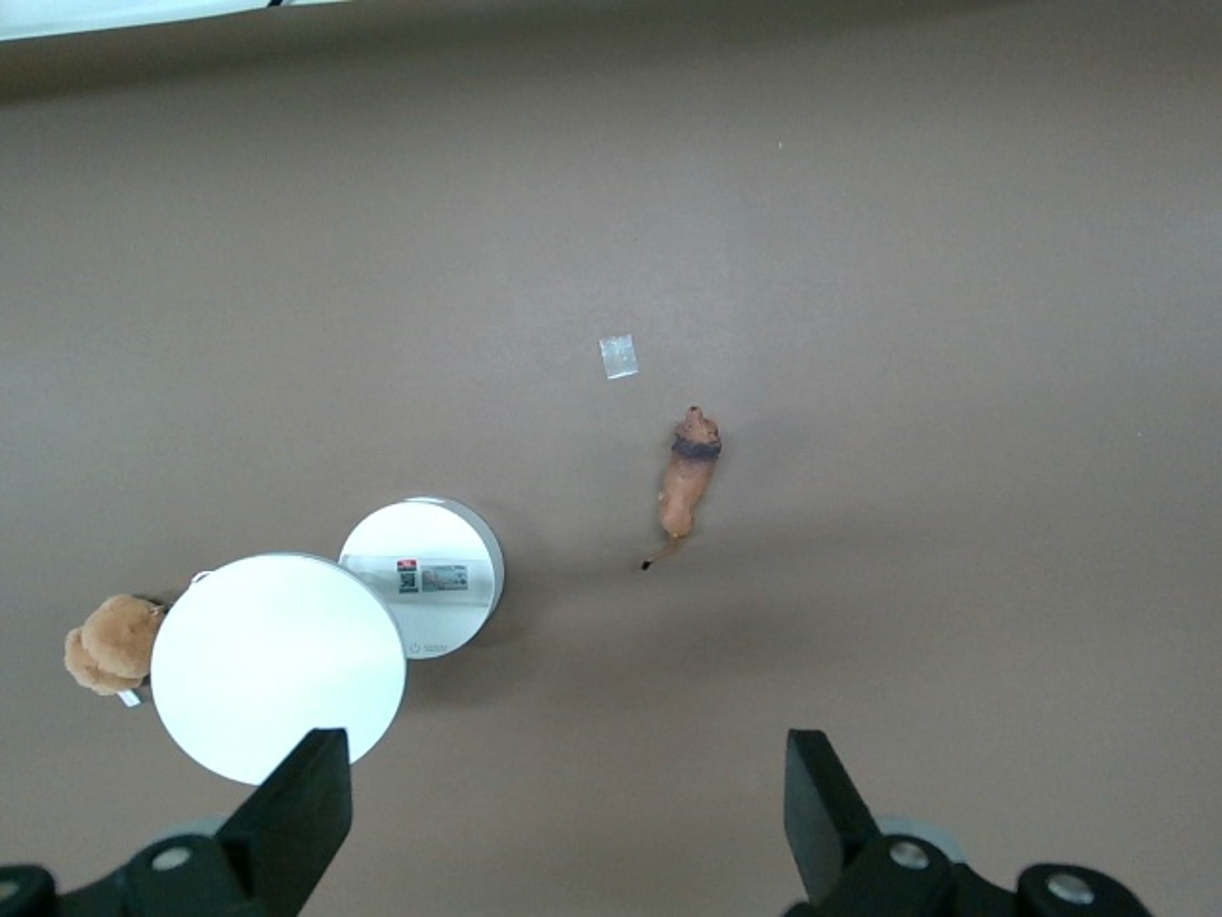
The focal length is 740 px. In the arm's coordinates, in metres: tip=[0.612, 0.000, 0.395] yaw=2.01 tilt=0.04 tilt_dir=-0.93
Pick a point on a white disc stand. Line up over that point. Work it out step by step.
White disc stand: pixel (279, 663)
Spot straight below the gripper: (625, 497)
Error right in the image ~ -0.164 m
Error up in the image ~ -0.050 m
Image right, in the arm's axes = (cos(yaw), sin(yaw)) = (cos(2.01), sin(2.01)) = (-0.425, 0.905)
Image up, in the arm's axes = (-sin(yaw), cos(yaw)) = (-0.905, -0.425)
Move = error right * image right + error up * image up = -0.164 * (-0.425, 0.905) + (-0.050) * (-0.905, -0.425) = (0.115, -0.127) m
Goal = tip + move = (0.612, 0.000) + (0.115, -0.127) = (0.727, -0.127) m
Distance to move = sqrt(0.115**2 + (-0.127)**2) = 0.171 m
Lined up before moving (within 0.02 m)? 0.171 >= 0.02, so no
